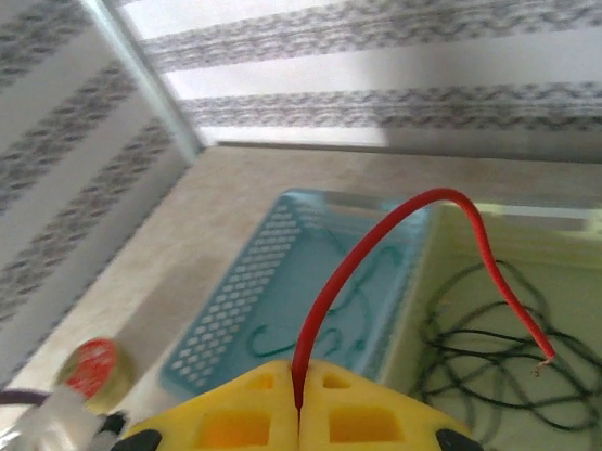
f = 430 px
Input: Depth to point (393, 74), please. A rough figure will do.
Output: The depth is 60 centimeters.
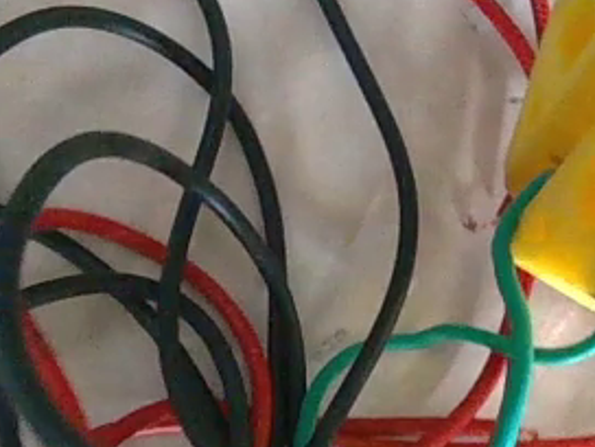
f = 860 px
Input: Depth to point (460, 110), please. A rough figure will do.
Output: The depth is 16 centimeters.
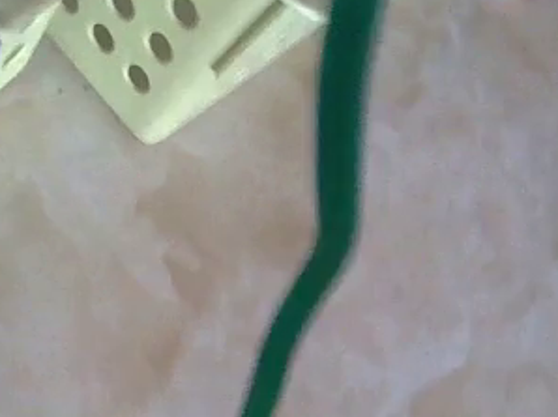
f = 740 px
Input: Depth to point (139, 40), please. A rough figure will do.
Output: The depth is 19 centimeters.
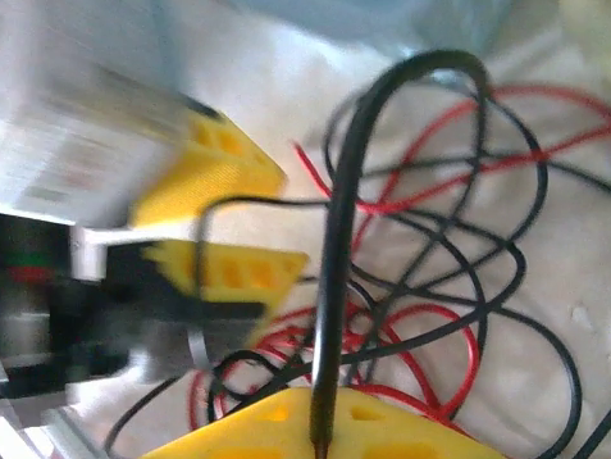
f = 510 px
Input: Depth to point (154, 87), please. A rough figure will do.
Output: The depth is 9 centimeters.
